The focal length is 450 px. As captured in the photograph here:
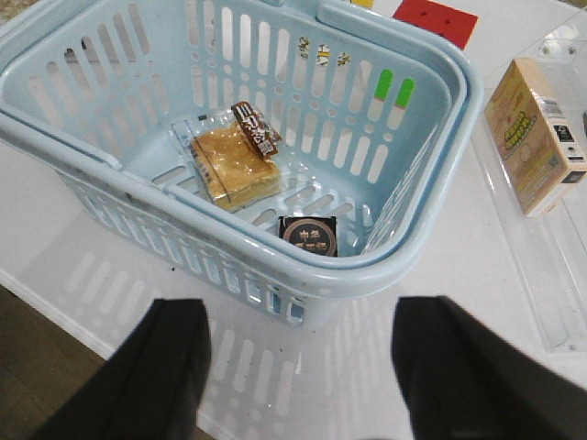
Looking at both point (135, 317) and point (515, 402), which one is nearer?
point (515, 402)

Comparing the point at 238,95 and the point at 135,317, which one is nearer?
the point at 135,317

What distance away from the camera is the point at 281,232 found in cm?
41.4

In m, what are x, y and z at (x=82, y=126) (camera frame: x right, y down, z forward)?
(-0.179, -0.072, 0.392)

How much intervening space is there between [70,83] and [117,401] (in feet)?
1.13

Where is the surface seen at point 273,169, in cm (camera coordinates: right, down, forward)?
(-1.6, -3.9, 43.4)

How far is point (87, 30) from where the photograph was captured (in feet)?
1.17

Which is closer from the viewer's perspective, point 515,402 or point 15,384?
point 515,402

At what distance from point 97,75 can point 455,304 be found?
0.38 meters

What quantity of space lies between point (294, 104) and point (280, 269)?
0.24m

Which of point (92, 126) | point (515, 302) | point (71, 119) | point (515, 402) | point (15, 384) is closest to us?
point (515, 402)

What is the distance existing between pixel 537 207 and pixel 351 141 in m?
0.20

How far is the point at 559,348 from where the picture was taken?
411 mm

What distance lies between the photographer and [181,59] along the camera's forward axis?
457 millimetres

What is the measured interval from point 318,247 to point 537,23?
0.54 m

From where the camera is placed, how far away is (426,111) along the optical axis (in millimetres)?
362

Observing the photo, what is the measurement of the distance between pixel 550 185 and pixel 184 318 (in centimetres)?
43.6

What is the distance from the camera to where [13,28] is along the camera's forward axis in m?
0.31

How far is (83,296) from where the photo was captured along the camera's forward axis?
1.327ft

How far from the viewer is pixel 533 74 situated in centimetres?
48.1

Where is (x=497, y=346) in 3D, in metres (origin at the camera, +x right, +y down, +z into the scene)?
(0.037, 0.024, 0.081)

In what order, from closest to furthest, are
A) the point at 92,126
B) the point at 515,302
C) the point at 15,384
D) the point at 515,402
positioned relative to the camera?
the point at 515,402
the point at 92,126
the point at 515,302
the point at 15,384

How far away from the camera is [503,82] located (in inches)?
20.25
